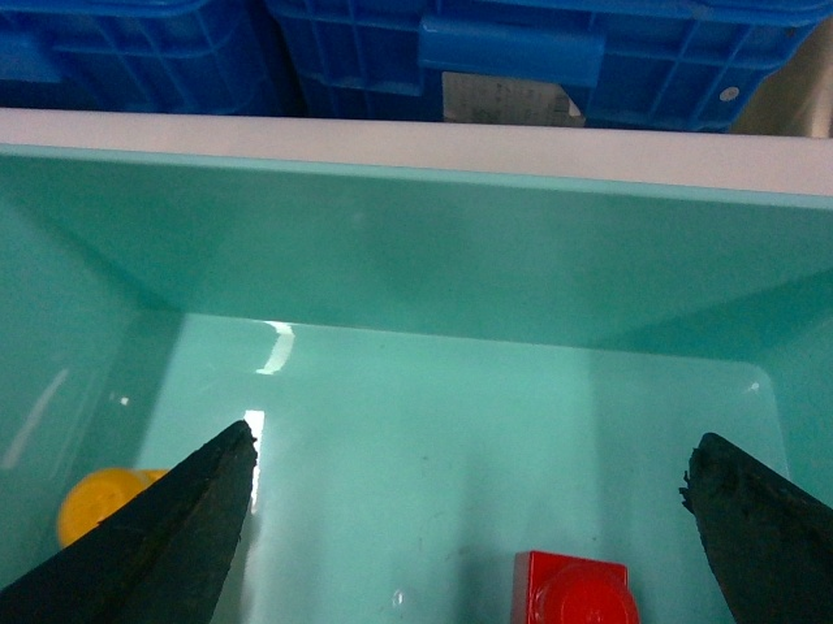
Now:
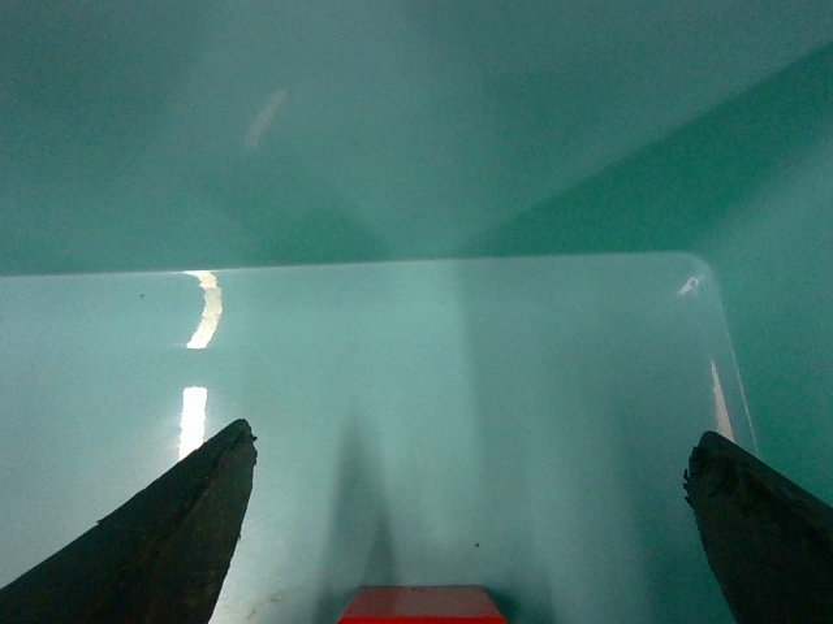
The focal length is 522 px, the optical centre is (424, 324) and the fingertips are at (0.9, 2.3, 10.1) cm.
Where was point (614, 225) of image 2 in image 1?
[701, 342]
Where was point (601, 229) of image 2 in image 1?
[692, 343]
